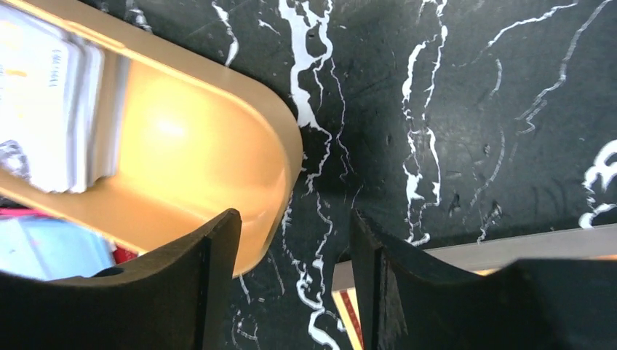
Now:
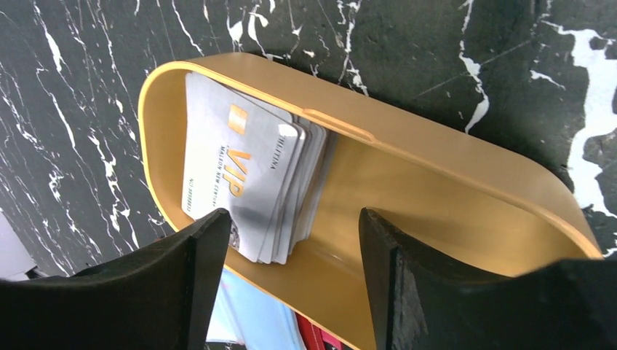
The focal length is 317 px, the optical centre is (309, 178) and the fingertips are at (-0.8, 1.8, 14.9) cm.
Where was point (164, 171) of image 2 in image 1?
out of view
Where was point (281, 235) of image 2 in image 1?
[74, 160]
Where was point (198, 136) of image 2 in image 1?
out of view
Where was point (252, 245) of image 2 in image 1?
[43, 172]
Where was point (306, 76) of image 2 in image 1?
[90, 8]
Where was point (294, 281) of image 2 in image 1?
[96, 208]
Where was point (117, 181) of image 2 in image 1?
out of view
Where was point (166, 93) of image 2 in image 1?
out of view
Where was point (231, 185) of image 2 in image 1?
[11, 106]
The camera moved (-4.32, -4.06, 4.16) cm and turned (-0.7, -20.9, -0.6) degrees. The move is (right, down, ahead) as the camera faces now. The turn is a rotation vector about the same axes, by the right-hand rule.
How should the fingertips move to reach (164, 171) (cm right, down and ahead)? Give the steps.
Match in image 1: out of view, so can't triangulate
Depth by eye ≈ 16.5 cm
Right of the camera = (x − centre x) × depth ÷ focal length = (164 − 309) × 16.5 ÷ 317 = -7.5 cm
Down from the camera = (y − centre y) × depth ÷ focal length = (171 − 178) × 16.5 ÷ 317 = -0.4 cm
Offset = (right, down, depth) − fingertips = (-7.5, -0.4, 16.5) − (-0.8, 1.8, 14.9) = (-6.7, -2.2, 1.6) cm
If I closed now, would that point be between the fingertips? no
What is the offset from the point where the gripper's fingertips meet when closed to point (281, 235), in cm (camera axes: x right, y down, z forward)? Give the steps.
Match in image 1: (74, 160)
Lens distortion: small
With the camera's turn undone = (74, 160) rotated by (0.7, 20.9, 0.6) degrees = (220, 158)
Shift in y = 158 − 235 = -77 px
Pixels from centre = 158 − 178 = -20 px
Depth = (focal length × move down − pixels from centre × move ahead) ÷ shift = (317 × (-4.06) − (-20) × 4.16) ÷ (-77) = (-1287.02 − (-83.2)) ÷ (-77) = -1203.82 ÷ (-77) = 15.6 cm
Right of the camera = (x − centre x) × depth ÷ focal length = (281 − 309) × 15.6 ÷ 317 = -1.4 cm
Down from the camera = (y − centre y) × depth ÷ focal length = (235 − 178) × 15.6 ÷ 317 = 2.8 cm
Offset = (right, down, depth) − fingertips = (-1.4, 2.8, 15.6) − (-0.8, 1.8, 14.9) = (-0.6, 1.0, 0.7) cm
If I closed now, would that point be between the fingertips? maybe
